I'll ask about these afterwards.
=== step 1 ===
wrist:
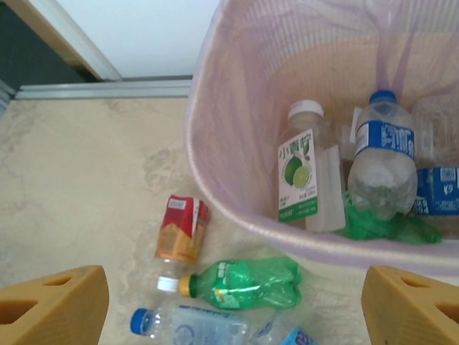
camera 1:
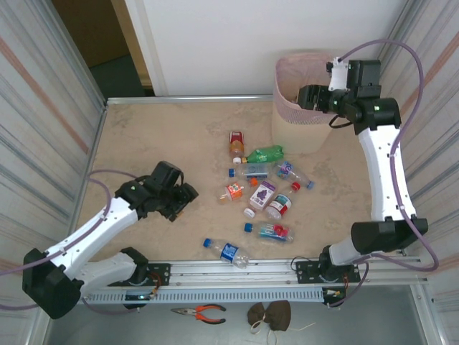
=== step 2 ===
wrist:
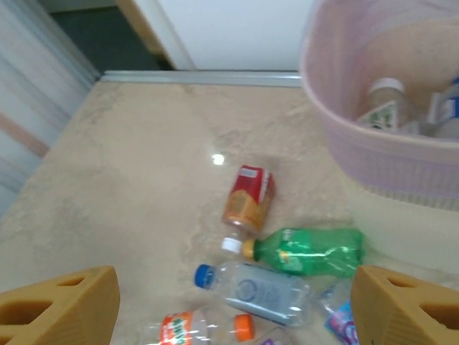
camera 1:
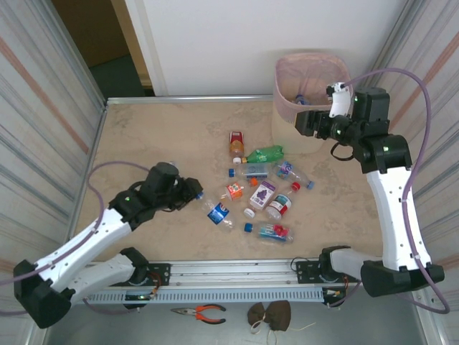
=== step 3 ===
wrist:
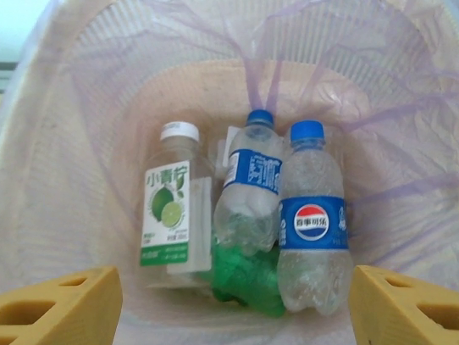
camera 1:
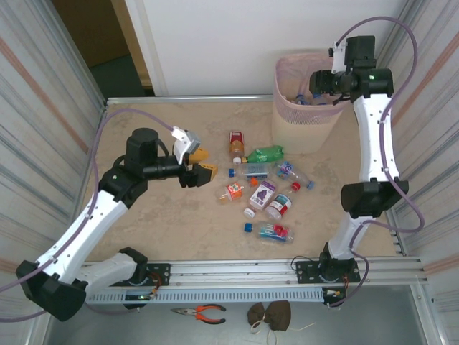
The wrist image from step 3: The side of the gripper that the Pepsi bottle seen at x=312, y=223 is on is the right.
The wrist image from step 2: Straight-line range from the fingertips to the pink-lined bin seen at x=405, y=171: 16.9 cm.
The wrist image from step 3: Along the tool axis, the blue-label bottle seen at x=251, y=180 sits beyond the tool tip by 19.5 cm.
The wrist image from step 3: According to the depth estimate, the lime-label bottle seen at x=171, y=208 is 31.0 cm from the camera.
